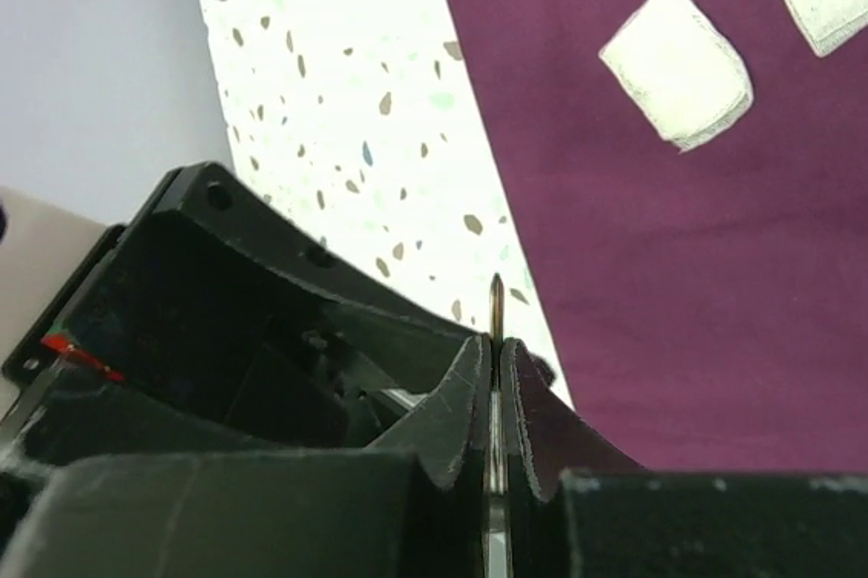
Need to know how long the cloth at (669, 59) is before moving on. I need it in centimetres.
Around 7.0 cm.

From this photo, how wide is the cloth at (669, 59)? I need it in centimetres.
Around 5.0 cm.

